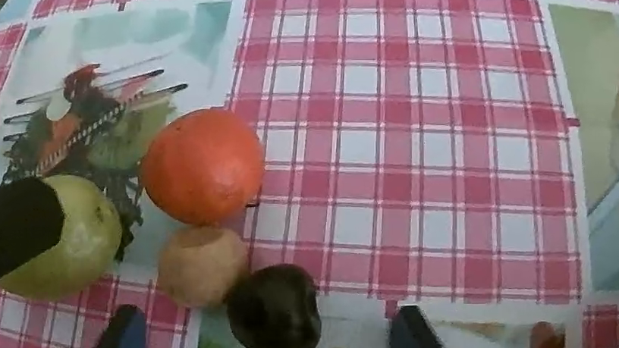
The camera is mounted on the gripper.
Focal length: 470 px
Q: What's the grasp width for the orange located at column 205, row 164?
Options: 32.1 cm | 7.4 cm | 15.5 cm | 3.6 cm
A: 3.6 cm
Q: Range to the orange located at column 205, row 164?
Options: 69.7 cm | 22.5 cm | 39.6 cm | 12.8 cm
A: 12.8 cm
